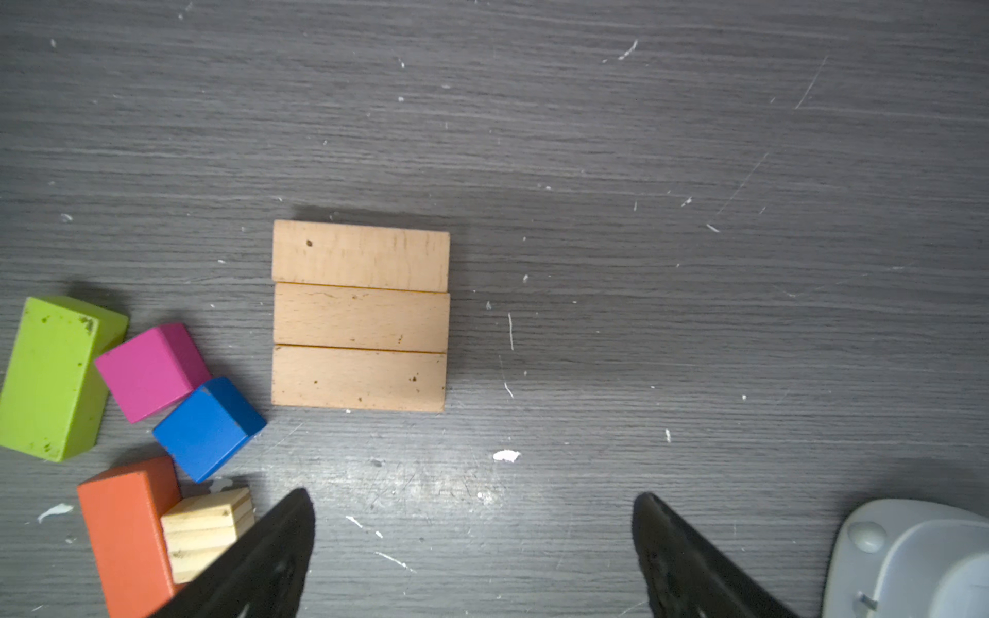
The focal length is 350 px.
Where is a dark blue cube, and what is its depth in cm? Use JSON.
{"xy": [211, 426], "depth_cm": 14.9}
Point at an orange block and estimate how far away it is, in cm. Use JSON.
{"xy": [125, 498], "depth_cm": 14.8}
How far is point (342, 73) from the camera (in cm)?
15.7
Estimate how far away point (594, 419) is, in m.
0.168
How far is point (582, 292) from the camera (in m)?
0.165
